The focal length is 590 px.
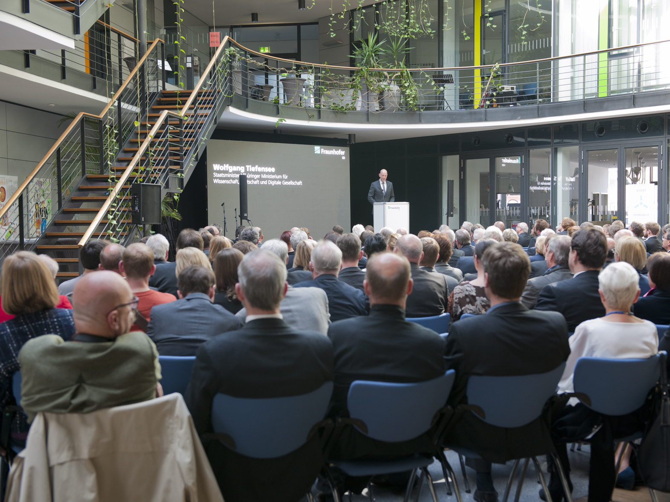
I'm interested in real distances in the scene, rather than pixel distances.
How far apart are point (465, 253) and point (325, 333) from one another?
12.9 ft

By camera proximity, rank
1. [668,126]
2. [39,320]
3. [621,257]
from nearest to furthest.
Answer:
1. [39,320]
2. [621,257]
3. [668,126]

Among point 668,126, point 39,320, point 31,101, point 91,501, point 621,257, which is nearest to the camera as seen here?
point 91,501

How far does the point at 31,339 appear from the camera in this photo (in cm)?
216

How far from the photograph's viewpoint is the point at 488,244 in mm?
4301

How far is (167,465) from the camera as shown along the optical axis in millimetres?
1991

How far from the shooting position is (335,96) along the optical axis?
1265cm

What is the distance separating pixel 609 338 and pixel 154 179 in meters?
7.08

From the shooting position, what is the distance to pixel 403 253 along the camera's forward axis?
418 centimetres

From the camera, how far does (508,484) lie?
8.60ft

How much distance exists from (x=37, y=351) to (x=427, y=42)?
14.5m

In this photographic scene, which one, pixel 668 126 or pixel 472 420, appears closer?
pixel 472 420

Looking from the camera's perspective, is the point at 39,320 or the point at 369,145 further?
the point at 369,145

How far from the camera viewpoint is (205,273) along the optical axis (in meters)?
3.06

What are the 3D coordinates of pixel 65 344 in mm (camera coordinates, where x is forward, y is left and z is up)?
(1980, 904, -315)

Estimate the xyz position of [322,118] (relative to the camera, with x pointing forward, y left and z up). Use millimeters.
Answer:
(12028, 252, 2711)

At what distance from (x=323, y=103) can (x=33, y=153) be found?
5.55 metres

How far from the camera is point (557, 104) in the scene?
11905 mm

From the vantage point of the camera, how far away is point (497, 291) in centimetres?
254

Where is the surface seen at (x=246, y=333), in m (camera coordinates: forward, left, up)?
(2.12, 0.32, -0.30)

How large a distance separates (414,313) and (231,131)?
30.9 ft

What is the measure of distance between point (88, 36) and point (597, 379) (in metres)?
10.4

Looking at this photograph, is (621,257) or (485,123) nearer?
(621,257)
